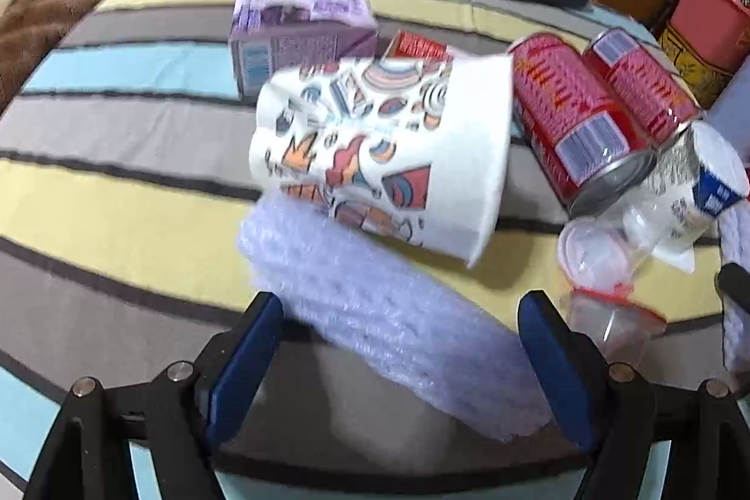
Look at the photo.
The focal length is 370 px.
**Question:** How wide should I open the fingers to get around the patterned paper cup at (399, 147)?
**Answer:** Approx. 5.5cm.

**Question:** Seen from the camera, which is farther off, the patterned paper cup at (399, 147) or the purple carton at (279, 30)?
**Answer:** The purple carton.

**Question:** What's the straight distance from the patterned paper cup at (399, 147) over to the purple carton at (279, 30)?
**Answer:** Approx. 9.4cm.

